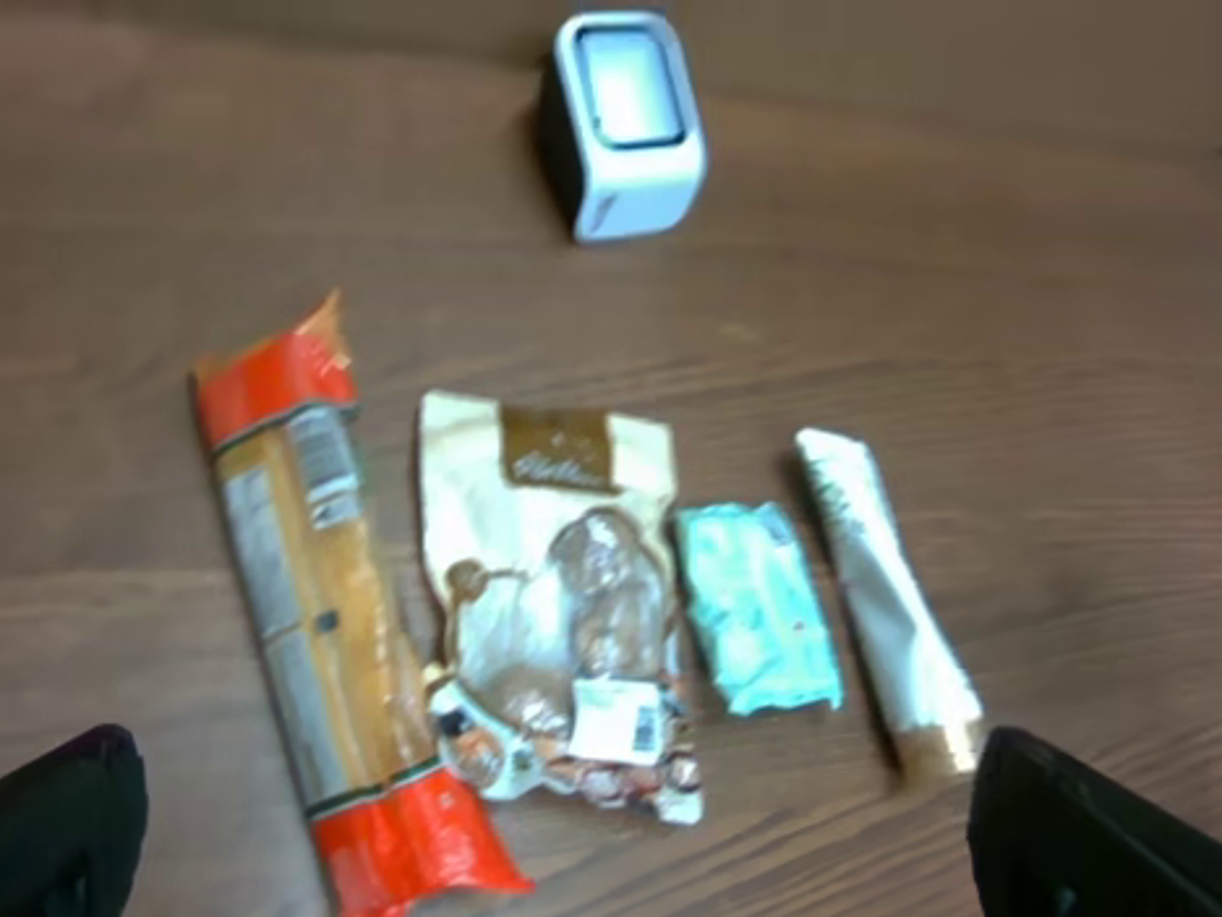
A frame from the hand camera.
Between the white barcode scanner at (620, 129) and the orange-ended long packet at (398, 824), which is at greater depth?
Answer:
That would be the white barcode scanner.
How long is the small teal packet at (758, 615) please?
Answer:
That's around 11.5 centimetres.
